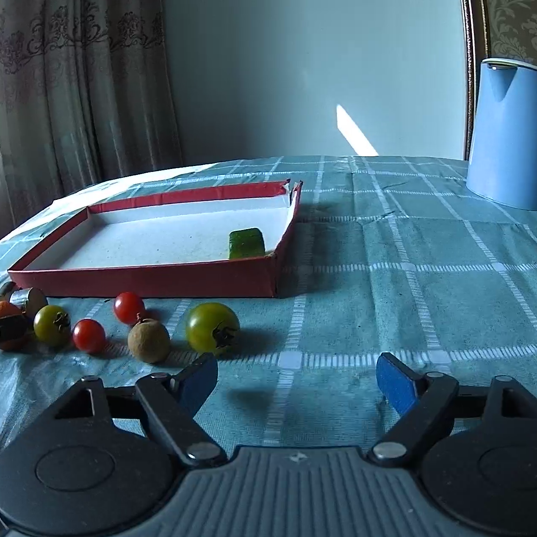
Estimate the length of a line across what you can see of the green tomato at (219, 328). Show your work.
Actual size: about 3.3 cm
Edge pixels: (185, 327), (239, 329)
Apparent size = sqrt((239 - 185)^2 + (329 - 327)^2) = 54 px
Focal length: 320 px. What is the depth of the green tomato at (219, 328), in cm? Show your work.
Distance = focal length * actual size / apparent size = 320 * 3.3 / 54 = 19.6 cm
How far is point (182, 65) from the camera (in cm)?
109.6
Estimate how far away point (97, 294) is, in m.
0.246
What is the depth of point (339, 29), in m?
0.848
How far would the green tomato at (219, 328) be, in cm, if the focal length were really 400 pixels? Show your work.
Distance = focal length * actual size / apparent size = 400 * 3.3 / 54 = 24.4 cm
